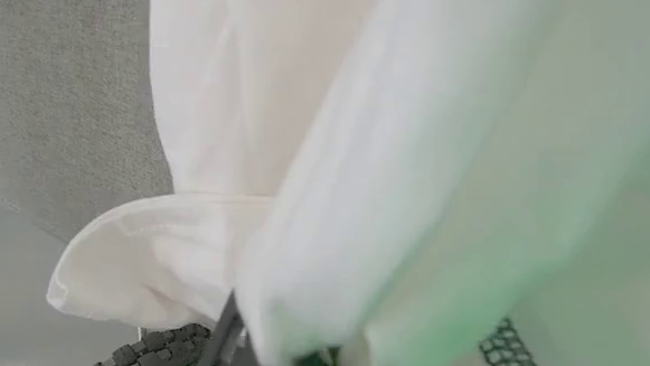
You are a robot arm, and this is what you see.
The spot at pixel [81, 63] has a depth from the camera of 9.9 inches.
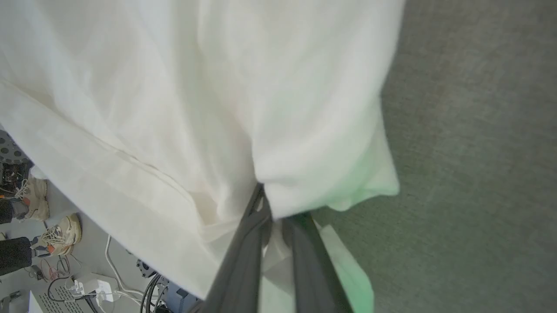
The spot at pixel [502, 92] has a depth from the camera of 2.7 inches.
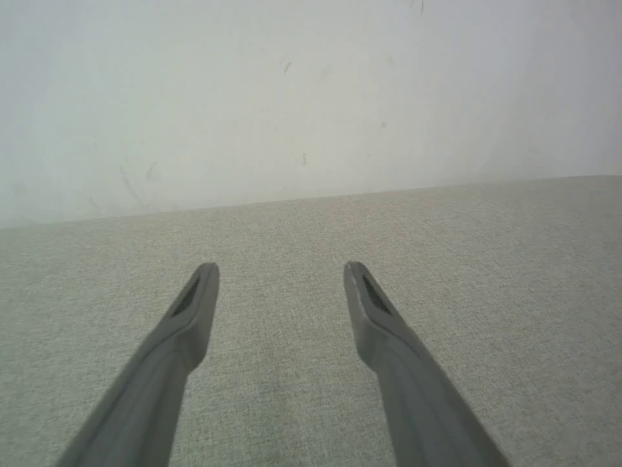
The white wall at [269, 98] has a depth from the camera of 15.7 inches.
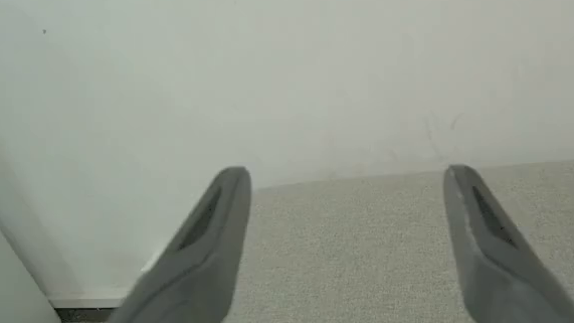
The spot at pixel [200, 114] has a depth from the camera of 27.8 inches.
